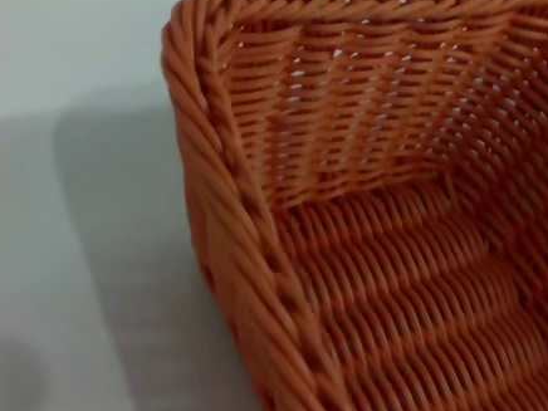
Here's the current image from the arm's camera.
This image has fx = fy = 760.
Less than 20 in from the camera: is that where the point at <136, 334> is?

yep

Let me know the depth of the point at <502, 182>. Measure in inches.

about 13 in

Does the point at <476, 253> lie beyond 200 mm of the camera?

yep

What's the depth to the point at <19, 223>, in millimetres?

about 262 mm

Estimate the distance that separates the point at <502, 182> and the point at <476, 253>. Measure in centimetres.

about 3 cm

